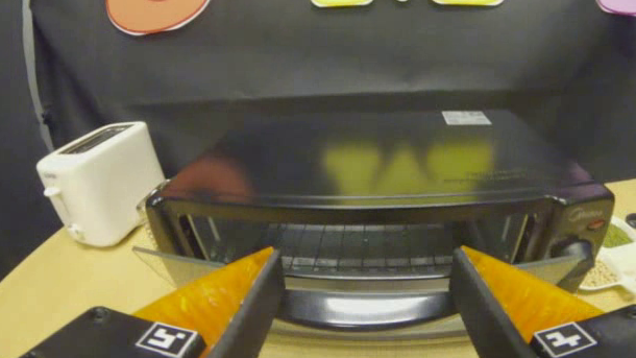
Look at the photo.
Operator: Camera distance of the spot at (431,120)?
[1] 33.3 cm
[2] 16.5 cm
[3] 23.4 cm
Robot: [1]
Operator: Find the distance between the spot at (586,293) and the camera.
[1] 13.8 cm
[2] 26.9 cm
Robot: [2]
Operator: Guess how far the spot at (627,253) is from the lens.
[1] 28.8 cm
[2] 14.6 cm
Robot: [1]
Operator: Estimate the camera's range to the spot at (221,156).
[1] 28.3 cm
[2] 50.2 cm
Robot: [1]
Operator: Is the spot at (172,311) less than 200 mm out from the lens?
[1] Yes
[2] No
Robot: [1]
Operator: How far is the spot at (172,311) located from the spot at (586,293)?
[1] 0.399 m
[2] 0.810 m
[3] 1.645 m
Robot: [1]
